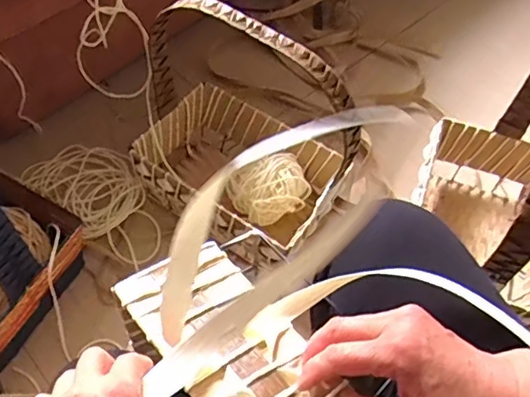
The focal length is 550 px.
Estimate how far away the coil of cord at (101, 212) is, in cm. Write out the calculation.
Edge pixels: (38, 162), (151, 259)
Physical size ≈ 28.8 cm
Size in the image = √((151 − 38)² + (259 − 162)²) = 149 px
Distance from the camera = focal length × physical size ÷ size in the image = 550 × 28.8 ÷ 149 = 106.3 cm
